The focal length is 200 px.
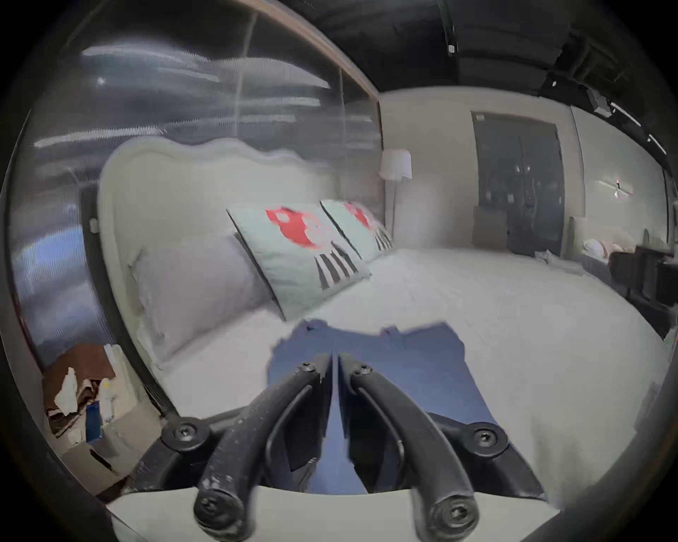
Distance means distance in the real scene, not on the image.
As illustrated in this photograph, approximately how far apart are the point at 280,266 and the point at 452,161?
9.353 feet

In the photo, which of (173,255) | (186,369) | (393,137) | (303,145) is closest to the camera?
(186,369)

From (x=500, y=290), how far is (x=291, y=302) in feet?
2.304

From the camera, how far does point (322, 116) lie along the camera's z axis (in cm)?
134.1

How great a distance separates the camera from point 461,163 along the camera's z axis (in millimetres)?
2182

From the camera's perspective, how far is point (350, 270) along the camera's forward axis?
0.649 metres

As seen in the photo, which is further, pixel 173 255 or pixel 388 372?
pixel 173 255

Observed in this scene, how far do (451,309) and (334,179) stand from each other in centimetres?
135.2

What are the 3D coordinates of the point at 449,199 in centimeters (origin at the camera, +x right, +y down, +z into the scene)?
(152.0, -98.6, 240.1)

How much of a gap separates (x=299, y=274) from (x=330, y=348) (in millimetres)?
234

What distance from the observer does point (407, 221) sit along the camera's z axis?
9.006 ft

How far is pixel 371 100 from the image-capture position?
2.240 meters

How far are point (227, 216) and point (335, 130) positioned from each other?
4.476 ft

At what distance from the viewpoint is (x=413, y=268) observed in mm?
872

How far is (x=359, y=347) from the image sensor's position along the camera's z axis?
375mm

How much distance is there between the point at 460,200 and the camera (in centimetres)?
233.3

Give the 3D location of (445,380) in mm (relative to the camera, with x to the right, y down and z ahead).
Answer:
(175, 182, 271)

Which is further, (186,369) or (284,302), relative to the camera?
(284,302)

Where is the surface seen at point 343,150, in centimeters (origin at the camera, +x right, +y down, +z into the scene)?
(3.2, -112.2, 165.8)

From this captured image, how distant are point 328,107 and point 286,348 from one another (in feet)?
6.249

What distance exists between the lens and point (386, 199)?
109.55 inches

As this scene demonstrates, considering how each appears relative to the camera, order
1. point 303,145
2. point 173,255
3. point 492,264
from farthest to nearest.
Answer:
point 303,145 → point 492,264 → point 173,255

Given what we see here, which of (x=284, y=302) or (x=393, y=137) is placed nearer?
(x=284, y=302)
